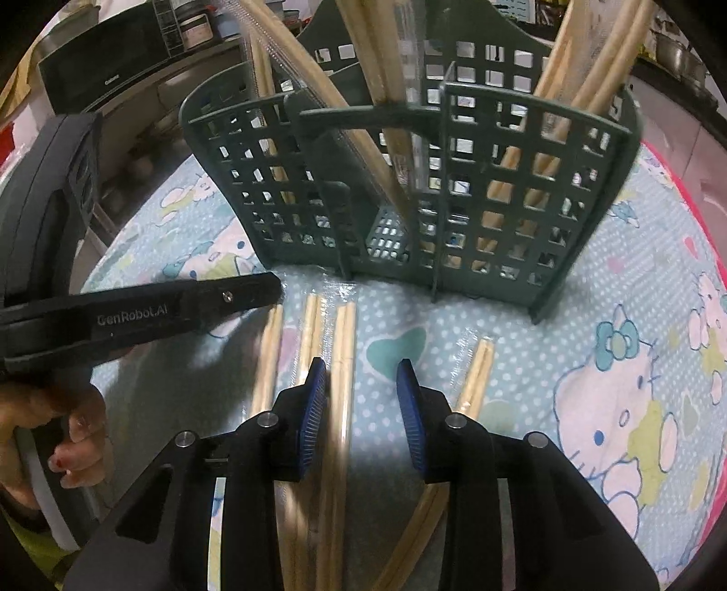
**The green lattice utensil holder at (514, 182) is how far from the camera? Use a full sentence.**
Seen from the camera, the green lattice utensil holder at (514, 182) lies at a depth of 0.076 metres.

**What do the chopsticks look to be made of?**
Light-coloured wood or bamboo.

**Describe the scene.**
A dark green slotted basket holding wrapped chopsticks stands on a table with a light blue, cartoon-patterned cloth. More chopsticks lie on the cloth in front of it, near the black gripper's fingers. A hand holds a black device at the left, and there are kitchen items in the background.

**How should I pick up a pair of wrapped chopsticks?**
Grip gently around the middle.

